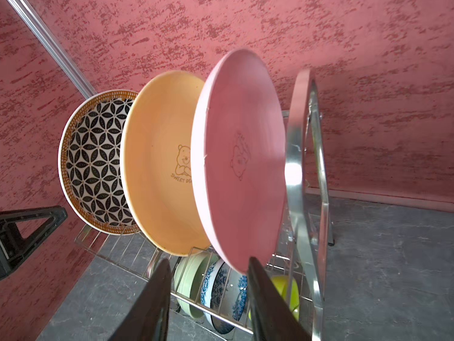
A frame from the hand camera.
Based on the image, should the gripper go right or left to steer clear of the yellow plate @ (155, 144)?
=> right
Would a straight-line move of 10 cm from the gripper's fingertips be too short to reach the patterned plate @ (89, 150)? (yes/no)
=> Yes.
gripper goes 6 cm forward, fingertips past the yellow plate @ (155, 144)? (yes/no)
=> No.
